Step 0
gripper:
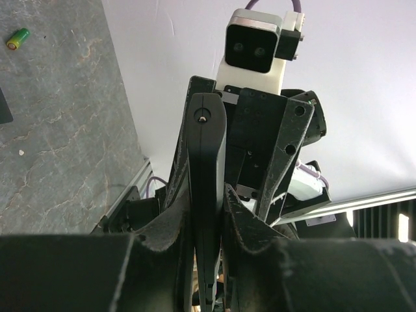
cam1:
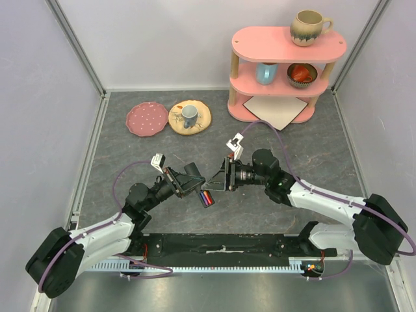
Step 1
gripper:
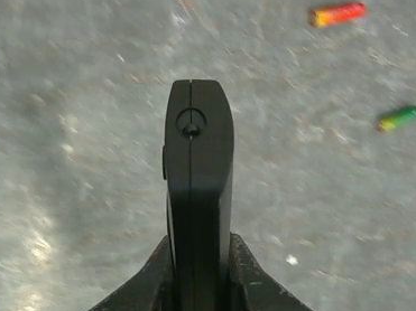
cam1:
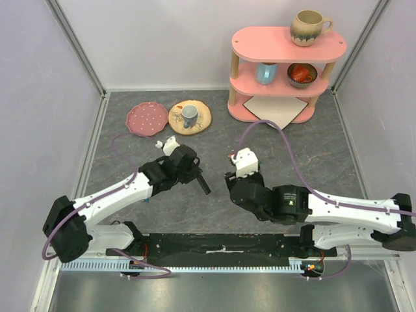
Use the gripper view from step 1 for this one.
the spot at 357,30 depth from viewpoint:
0.318 meters.
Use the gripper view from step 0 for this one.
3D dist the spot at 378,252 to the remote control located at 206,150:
0.061 meters.
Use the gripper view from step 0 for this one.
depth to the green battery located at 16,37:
0.300 meters.
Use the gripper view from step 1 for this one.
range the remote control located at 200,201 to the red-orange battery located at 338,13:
0.248 meters.
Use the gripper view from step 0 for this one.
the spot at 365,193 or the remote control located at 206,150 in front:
The remote control located at 206,150.
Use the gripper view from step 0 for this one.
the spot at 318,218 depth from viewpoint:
1.019 meters.
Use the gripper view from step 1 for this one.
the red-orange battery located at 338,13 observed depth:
0.292 meters.
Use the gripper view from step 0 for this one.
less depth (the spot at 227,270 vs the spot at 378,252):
The spot at 378,252.
